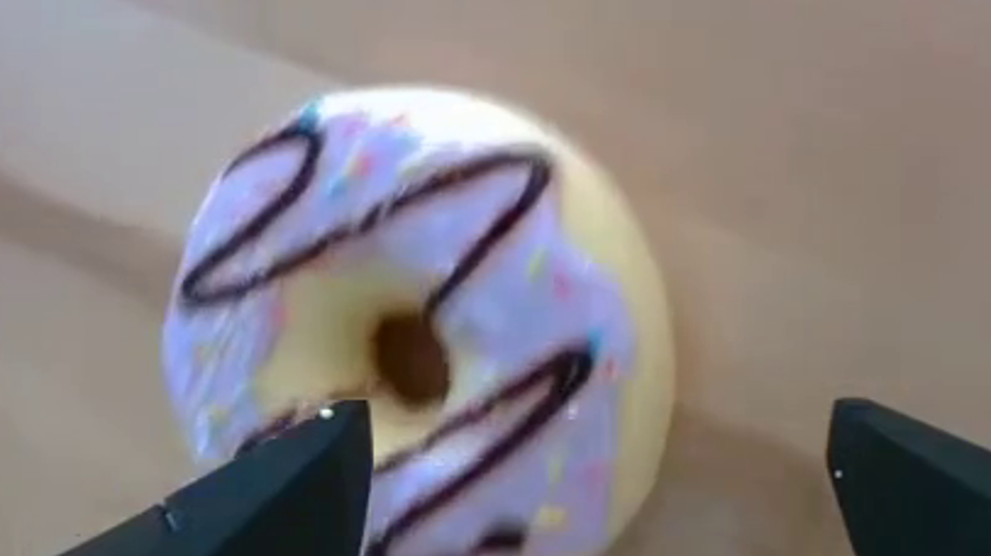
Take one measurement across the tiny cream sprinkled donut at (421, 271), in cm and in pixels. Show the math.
Physical size ≈ 7.7 cm
Opposite edges: (239, 155), (617, 533)
Size in the image = √((617 − 239)² + (533 − 155)²) = 535 px
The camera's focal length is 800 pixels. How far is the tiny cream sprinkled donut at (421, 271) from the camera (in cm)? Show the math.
Distance = focal length × physical size ÷ size in the image = 800 × 7.7 ÷ 535 = 11.5 cm
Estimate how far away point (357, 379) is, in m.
0.123
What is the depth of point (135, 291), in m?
0.155
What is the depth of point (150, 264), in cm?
15.3
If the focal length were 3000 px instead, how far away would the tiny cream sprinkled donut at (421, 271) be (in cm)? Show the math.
Distance = focal length × physical size ÷ size in the image = 3000 × 7.7 ÷ 535 = 43.2 cm
